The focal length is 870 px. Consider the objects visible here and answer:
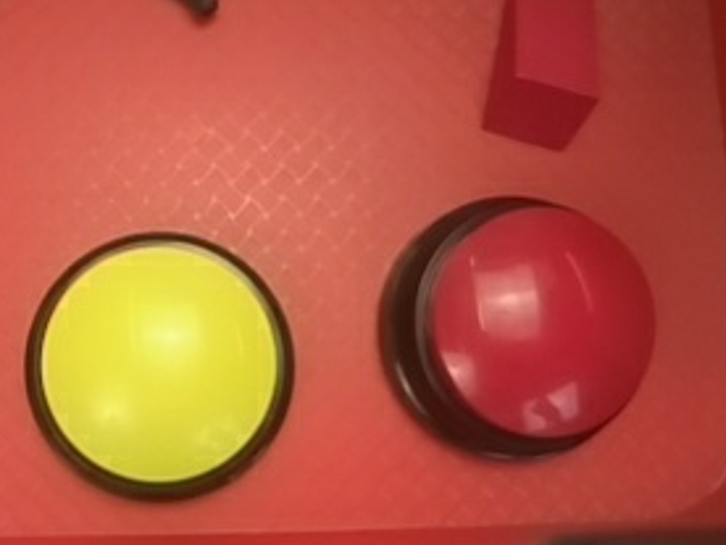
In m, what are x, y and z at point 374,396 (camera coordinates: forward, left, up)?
(0.301, -0.005, -0.042)

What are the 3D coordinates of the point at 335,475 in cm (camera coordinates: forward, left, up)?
(29.3, 0.8, -6.8)

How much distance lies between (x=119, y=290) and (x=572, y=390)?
142mm

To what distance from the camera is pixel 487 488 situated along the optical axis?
30.3cm

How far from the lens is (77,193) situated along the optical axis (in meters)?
0.293

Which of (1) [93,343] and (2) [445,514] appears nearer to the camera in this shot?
(1) [93,343]

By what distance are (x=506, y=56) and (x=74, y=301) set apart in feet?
0.555

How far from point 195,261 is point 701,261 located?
0.186 metres

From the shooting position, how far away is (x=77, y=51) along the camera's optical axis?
302 mm

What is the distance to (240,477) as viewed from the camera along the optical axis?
28.6 cm

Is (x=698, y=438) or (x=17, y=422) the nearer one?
(x=17, y=422)

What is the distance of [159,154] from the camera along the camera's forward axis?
0.988ft

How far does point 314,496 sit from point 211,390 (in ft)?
0.198

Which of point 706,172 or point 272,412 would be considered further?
point 706,172

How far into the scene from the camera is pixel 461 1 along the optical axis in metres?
0.334

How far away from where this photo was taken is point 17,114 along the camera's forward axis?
11.56 inches

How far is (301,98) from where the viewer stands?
31.5 cm

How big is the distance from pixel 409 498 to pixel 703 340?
0.121 m

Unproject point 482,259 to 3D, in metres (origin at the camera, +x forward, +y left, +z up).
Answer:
(0.284, -0.037, 0.004)

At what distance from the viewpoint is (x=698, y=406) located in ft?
1.067
